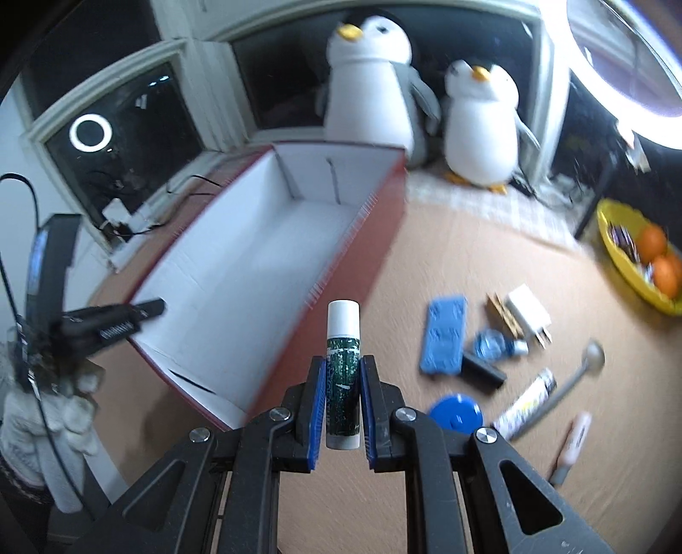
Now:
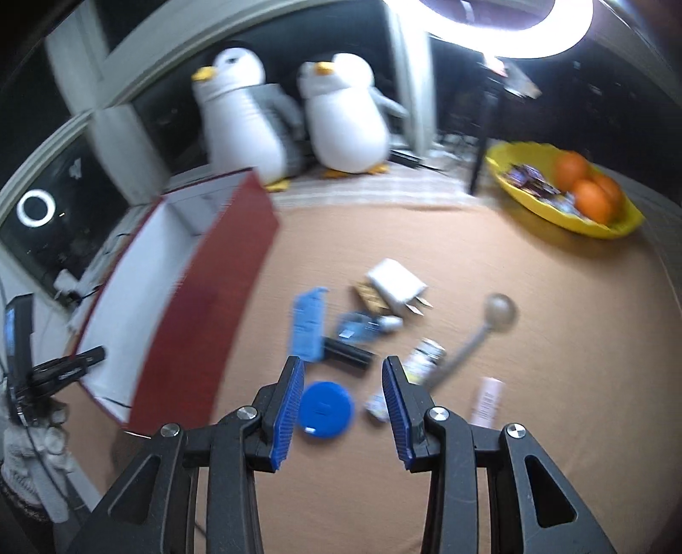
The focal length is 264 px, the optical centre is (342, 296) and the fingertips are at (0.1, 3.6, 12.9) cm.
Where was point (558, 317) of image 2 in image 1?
[628, 372]
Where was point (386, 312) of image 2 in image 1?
[520, 337]
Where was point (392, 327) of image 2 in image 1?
[521, 352]
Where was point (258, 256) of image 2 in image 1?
[386, 244]
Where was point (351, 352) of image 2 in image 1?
[488, 370]
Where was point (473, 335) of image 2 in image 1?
[575, 373]
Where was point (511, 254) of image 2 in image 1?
[603, 306]
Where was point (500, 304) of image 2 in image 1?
[594, 351]
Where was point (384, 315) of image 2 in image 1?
[517, 340]
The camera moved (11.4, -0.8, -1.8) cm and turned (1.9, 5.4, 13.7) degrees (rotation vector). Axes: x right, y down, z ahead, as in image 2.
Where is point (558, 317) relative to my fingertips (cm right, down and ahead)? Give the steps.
In image 1: (628, 372)
Lens distortion: too large to triangulate
Estimated depth: about 20.8 cm
Right of the camera: about 22.8 cm
Down from the camera: about 2.2 cm
From the fingertips = (right, down, depth) - fingertips = (22.8, 2.2, 20.8) - (0.1, 3.6, 12.9) = (22.7, -1.4, 7.9) cm
Between the fingers? no
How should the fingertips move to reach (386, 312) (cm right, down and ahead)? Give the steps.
In image 1: (520, 337)
Lens distortion: too large to triangulate
Estimated depth: about 24.2 cm
Right of the camera = (x - centre x) * depth / focal length = (386 - 342) * 24.2 / 264 = 4.0 cm
Down from the camera = (y - centre y) * depth / focal length = (312 - 296) * 24.2 / 264 = 1.5 cm
From the fingertips = (right, down, depth) - fingertips = (4.0, 1.5, 24.2) - (0.1, 3.6, 12.9) = (3.9, -2.1, 11.3) cm
Between the fingers? no
